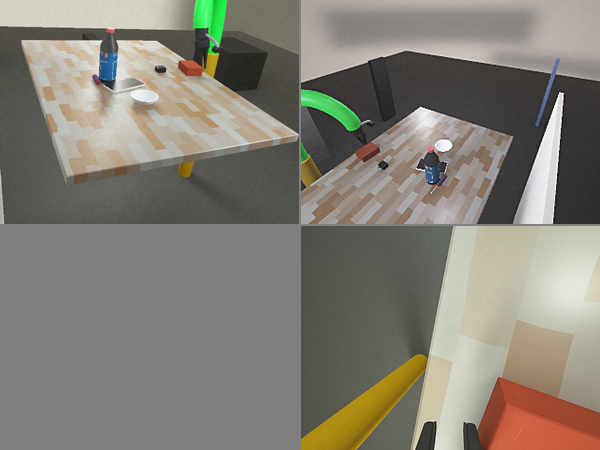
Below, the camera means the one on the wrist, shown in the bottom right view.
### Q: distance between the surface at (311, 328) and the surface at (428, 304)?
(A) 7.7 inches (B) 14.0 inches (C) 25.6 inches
C

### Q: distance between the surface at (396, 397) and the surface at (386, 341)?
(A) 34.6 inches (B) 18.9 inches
B

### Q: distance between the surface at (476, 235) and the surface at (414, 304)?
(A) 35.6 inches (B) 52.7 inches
A

